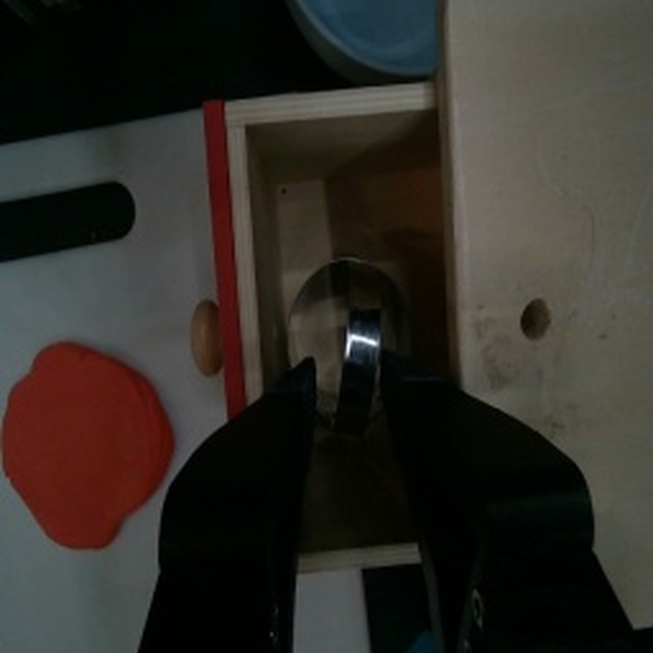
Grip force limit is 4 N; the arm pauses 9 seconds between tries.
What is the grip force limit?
The grip force limit is 4 N.

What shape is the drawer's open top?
Roughly rectangular.

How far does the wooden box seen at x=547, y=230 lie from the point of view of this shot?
roughly 11.3 cm

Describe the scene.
A black two-fingered gripper reaches into an open wooden drawer with a red front, around the shiny metal handle of a round object. To the left, a flat orange-red lump lies on a white surface near a black handle-like shape. A light blue round container is partly visible at the top.

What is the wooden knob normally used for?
Pulling the drawer open.

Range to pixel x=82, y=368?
roughly 21.9 cm

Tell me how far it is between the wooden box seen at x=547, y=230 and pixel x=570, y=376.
roughly 3.3 cm

